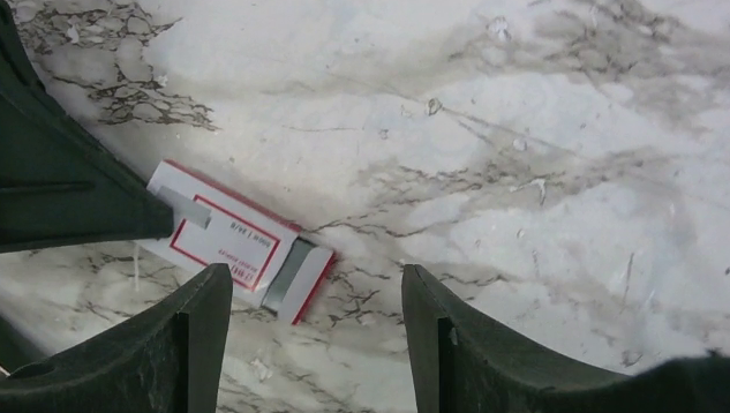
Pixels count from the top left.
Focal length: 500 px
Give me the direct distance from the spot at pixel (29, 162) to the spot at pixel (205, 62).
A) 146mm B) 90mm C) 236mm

B

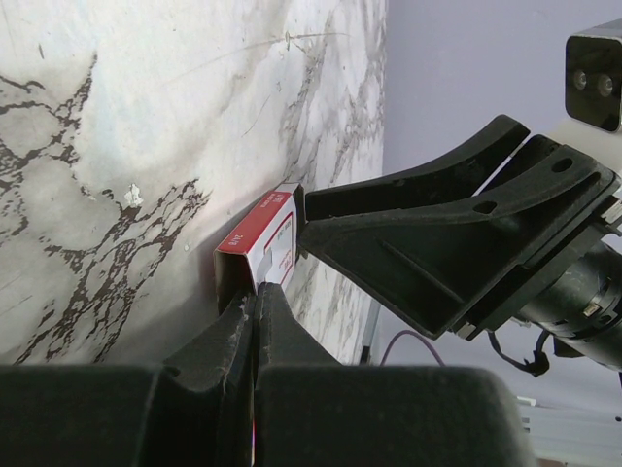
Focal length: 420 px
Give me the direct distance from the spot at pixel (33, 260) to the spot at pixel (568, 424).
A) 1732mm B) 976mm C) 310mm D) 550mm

D

